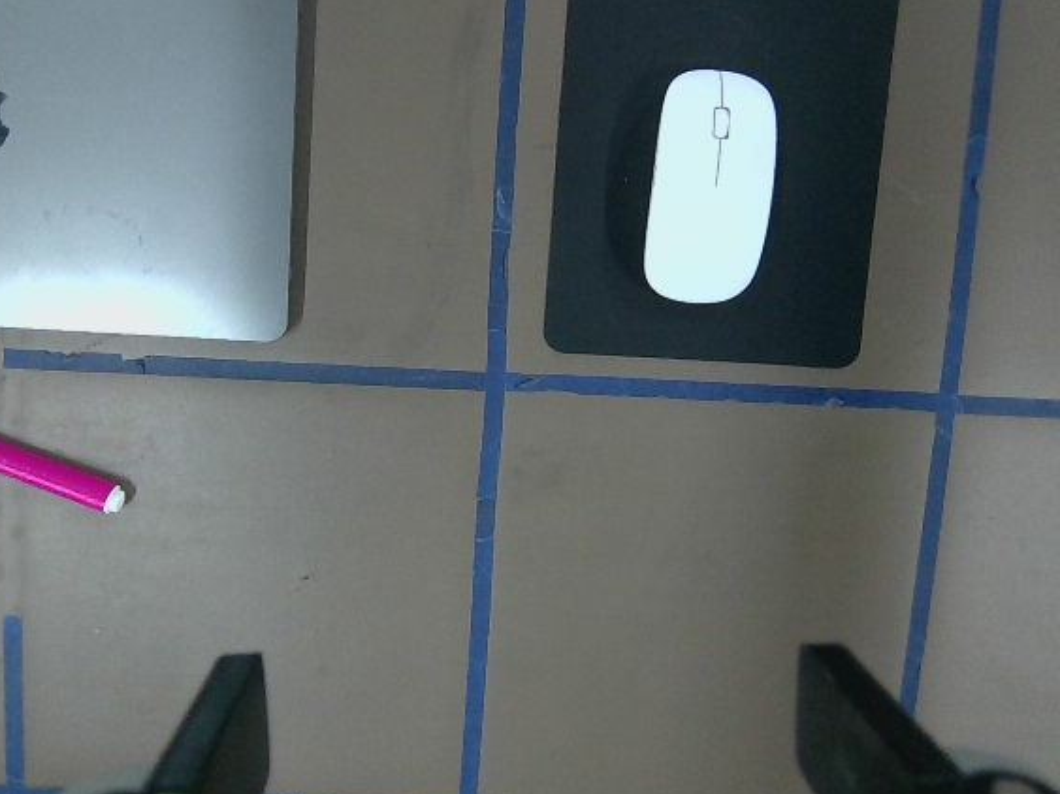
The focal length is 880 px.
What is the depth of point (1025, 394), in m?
0.462
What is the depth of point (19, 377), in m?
0.447
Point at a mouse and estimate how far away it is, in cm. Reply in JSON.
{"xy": [714, 147], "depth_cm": 41.7}
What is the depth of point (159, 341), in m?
0.445
